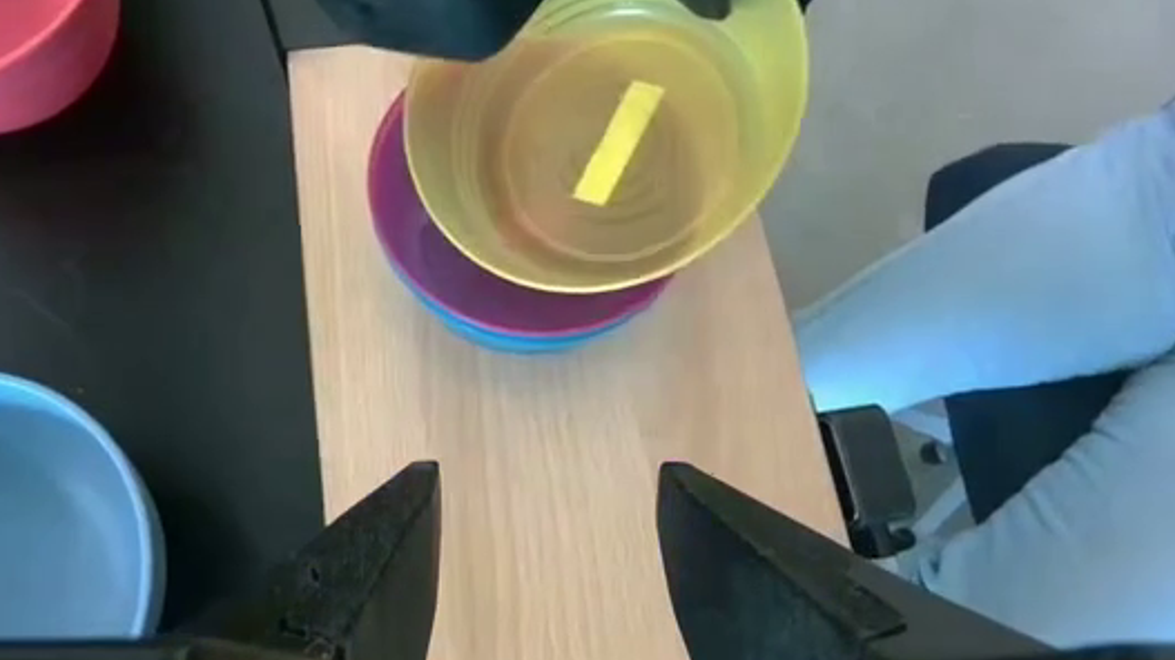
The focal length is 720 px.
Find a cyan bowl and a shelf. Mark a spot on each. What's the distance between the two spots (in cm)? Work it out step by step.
Cyan bowl: pixel (513, 337), depth ≈ 26.8 cm
Shelf: pixel (525, 493), depth ≈ 27.2 cm
Offset across the image ≈ 5.9 cm
Depth offset = 27.2 - 26.8 = 0.4 cm
Straight-line distance = √(offset across the image² + depth offset²) = √(5.9² + 0.4²) = 5.9 cm
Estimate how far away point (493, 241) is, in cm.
24.9
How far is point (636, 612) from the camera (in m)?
0.260
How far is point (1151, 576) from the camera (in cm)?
51.4
